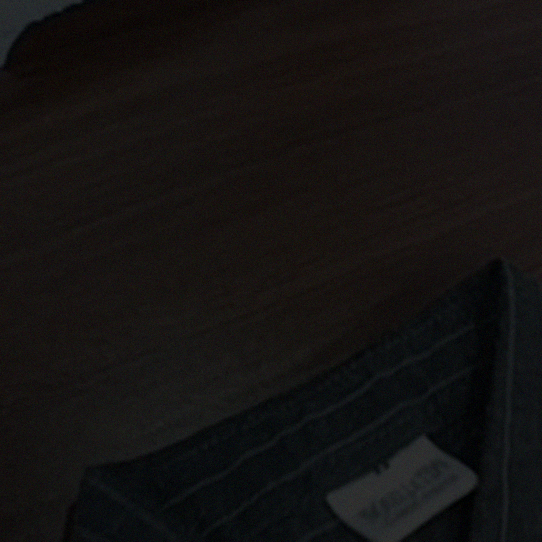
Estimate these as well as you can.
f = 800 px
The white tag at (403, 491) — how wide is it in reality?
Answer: 1.8 centimeters
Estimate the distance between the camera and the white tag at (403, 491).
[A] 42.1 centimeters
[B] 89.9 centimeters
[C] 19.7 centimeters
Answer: [C] 19.7 centimeters
